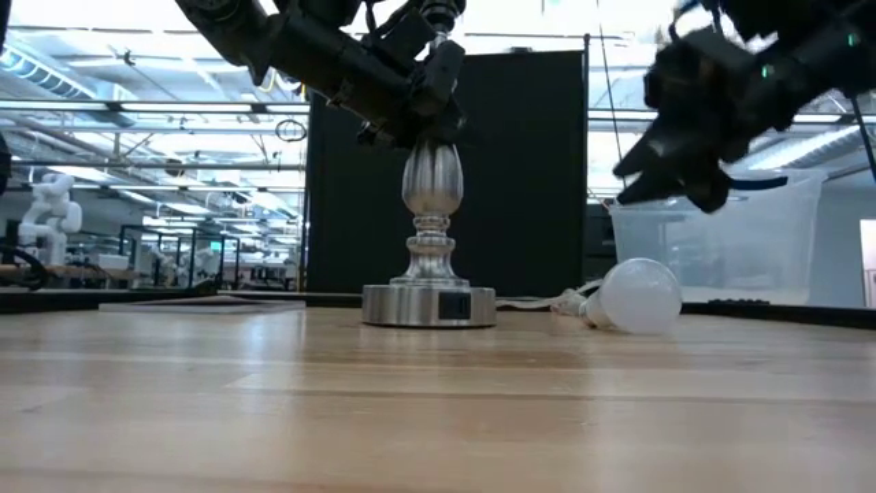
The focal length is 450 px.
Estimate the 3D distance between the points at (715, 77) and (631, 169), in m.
0.08
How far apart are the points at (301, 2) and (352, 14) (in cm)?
4.4
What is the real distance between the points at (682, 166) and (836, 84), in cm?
12.1
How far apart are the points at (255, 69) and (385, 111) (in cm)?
10.9
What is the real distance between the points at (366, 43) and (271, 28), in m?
0.08
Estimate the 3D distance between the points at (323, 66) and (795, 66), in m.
0.37
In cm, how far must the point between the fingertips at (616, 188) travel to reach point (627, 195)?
2.0
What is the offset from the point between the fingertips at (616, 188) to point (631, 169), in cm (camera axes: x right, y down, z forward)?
0.2, -1.2, -2.5
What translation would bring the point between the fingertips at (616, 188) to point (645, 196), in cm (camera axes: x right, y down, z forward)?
2.7, 0.6, 0.6
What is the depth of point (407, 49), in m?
0.40
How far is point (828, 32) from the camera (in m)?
0.34
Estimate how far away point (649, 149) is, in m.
0.36
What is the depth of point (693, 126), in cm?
34.4
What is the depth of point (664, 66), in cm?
39.5
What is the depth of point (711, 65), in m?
0.30
